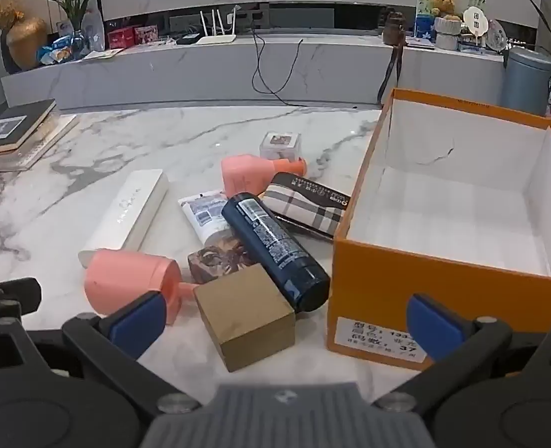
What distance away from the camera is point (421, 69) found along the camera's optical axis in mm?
1571

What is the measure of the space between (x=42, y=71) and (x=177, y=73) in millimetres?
984

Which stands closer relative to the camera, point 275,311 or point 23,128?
point 275,311

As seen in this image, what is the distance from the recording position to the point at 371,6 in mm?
1658

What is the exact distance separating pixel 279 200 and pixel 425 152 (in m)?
0.213

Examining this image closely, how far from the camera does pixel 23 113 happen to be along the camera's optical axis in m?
0.633

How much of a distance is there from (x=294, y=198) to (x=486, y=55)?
1687 millimetres

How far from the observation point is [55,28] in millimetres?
1927

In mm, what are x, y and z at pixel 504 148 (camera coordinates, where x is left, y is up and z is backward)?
(-284, 91, -397)

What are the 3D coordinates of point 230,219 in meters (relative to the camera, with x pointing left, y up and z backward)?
(0.041, 0.004, -0.344)

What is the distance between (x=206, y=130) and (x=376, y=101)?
133.7 cm

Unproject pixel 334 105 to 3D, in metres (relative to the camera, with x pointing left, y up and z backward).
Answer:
(-0.282, 0.571, -1.734)

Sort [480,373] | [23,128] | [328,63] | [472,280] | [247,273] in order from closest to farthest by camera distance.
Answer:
[480,373]
[472,280]
[247,273]
[23,128]
[328,63]

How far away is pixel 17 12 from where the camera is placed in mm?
1771

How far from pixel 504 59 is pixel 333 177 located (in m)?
1.537

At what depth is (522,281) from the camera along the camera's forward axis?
0.573 feet

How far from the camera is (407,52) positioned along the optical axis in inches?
60.57

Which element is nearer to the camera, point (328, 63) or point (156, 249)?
point (156, 249)

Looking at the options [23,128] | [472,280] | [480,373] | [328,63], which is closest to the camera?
[480,373]

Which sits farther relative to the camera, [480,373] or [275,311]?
[275,311]

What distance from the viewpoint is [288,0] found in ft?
5.553

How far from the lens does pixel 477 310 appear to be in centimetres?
19.8

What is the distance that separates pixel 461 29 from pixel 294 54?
0.855m
